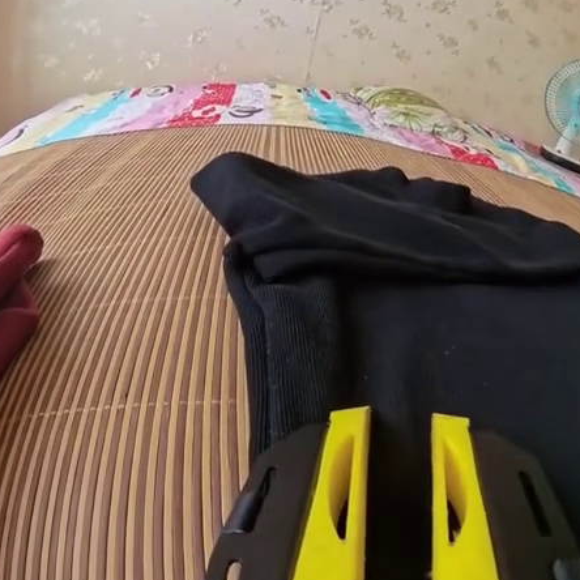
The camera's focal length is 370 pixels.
Q1. Say whether the spot at x=167, y=417 is located less than 15 inches from the camera that shot this. True or false?
A1. true

Q2. What's the straight distance from the spot at x=254, y=357 over to the spot at x=166, y=371? I need it in inches. Round it.
A2. about 3 inches

Q3. Taking depth into account, what's the distance between the spot at x=367, y=114 and the spot at x=167, y=417? I need it in inches. Round it.
A3. about 61 inches

